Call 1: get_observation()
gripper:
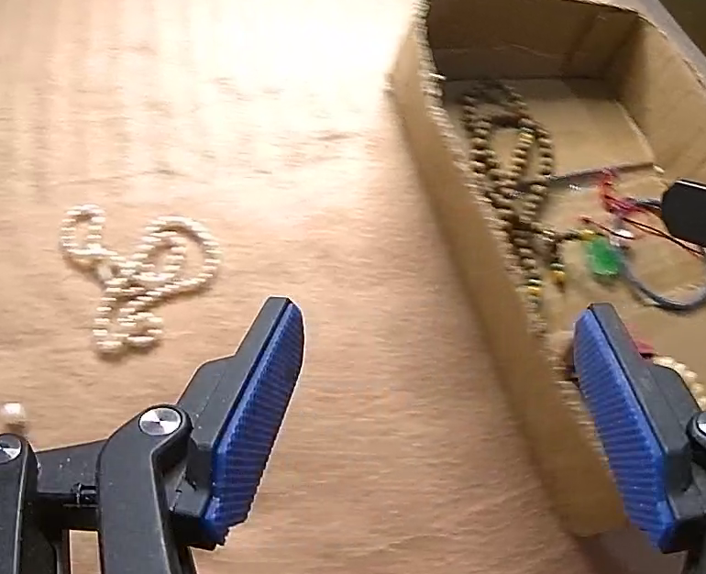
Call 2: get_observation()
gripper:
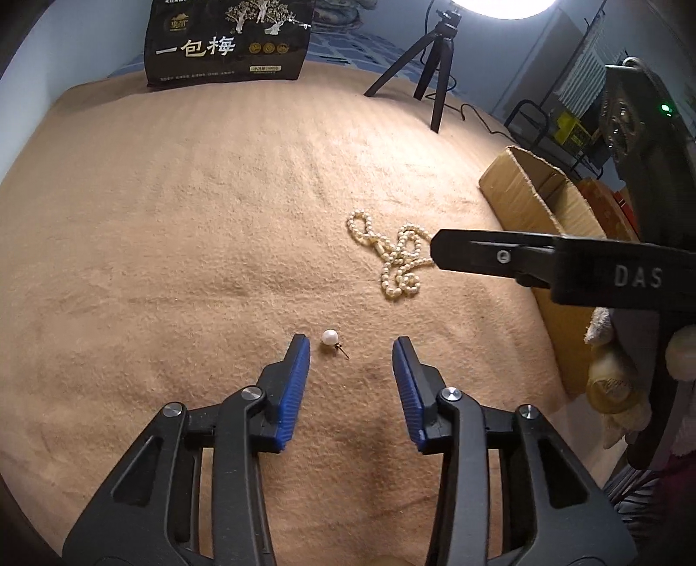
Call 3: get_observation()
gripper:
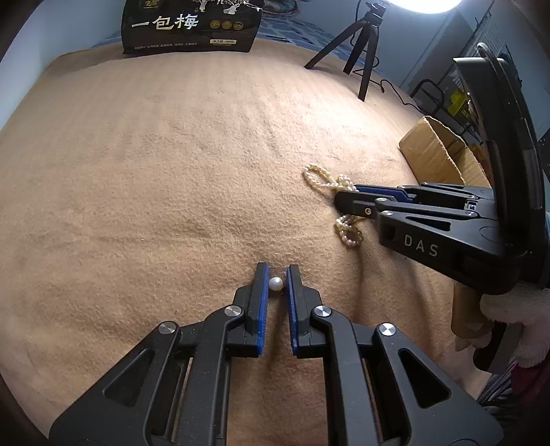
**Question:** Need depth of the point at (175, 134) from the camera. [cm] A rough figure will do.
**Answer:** 15 cm

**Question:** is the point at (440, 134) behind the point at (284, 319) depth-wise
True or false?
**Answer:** true

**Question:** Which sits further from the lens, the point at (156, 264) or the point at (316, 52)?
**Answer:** the point at (316, 52)

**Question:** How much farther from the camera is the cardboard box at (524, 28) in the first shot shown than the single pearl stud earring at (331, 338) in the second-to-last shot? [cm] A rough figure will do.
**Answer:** 15 cm

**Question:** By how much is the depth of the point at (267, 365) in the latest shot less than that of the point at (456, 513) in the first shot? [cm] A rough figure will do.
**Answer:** 12 cm

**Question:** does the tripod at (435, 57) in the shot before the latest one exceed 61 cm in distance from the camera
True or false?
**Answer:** false

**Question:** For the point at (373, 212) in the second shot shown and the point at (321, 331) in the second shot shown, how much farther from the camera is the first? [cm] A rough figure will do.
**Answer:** 6 cm

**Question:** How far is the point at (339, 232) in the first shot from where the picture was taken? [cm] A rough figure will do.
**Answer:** 26 cm

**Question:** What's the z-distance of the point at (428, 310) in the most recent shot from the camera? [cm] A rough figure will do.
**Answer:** 14 cm

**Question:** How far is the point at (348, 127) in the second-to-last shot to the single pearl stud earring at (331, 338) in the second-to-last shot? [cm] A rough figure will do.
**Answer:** 23 cm

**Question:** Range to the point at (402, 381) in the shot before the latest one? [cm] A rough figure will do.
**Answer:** 10 cm

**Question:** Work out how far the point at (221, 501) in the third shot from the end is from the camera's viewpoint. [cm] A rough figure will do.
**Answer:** 8 cm

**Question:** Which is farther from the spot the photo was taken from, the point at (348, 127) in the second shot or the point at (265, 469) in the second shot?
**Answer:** the point at (348, 127) in the second shot

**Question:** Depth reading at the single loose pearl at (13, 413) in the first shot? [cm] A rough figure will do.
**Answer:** 19 cm

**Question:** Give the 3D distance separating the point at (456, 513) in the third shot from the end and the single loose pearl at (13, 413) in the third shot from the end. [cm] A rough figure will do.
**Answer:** 18 cm

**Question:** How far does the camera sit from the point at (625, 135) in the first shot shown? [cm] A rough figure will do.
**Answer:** 31 cm

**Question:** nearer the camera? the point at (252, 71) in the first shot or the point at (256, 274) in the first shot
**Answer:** the point at (256, 274) in the first shot

